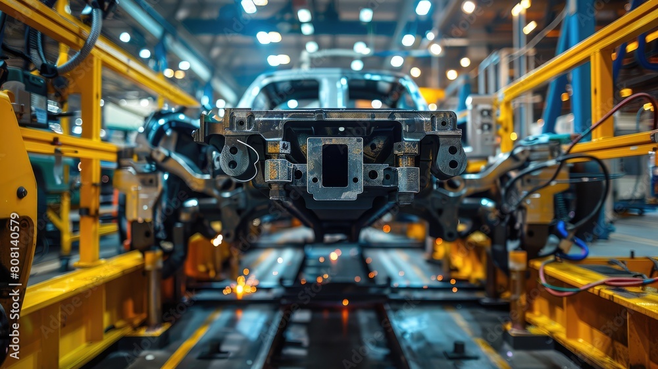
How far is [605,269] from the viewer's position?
2350mm

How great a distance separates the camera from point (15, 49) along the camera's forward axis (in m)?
2.18

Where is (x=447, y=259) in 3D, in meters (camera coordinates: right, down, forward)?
(1.50, 0.95, 4.10)

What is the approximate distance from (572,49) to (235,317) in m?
3.69

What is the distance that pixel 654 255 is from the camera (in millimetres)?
3213

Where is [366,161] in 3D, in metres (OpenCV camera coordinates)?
(0.23, -0.14, 2.01)

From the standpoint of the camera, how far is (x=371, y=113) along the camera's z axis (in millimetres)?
1730

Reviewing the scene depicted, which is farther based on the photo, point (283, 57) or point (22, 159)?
point (283, 57)

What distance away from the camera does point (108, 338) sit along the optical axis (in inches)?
93.3

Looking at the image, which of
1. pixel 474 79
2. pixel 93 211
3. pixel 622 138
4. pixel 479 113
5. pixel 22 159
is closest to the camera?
pixel 22 159

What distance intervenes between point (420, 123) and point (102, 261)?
8.87 feet

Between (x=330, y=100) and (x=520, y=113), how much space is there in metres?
6.13

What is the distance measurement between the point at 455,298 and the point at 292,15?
677 centimetres

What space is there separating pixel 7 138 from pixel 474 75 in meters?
10.3

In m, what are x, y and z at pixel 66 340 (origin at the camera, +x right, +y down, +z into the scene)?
(-1.71, 1.01, 2.12)

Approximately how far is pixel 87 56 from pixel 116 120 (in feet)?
32.8

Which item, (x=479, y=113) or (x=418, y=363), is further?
(x=479, y=113)

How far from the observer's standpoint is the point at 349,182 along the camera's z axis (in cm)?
170

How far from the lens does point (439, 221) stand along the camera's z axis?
2.60 meters

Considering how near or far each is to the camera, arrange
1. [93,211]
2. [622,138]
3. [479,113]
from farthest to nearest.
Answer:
[479,113] → [93,211] → [622,138]

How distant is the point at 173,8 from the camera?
7105mm

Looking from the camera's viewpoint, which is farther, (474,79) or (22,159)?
(474,79)

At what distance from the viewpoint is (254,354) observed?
7.97ft
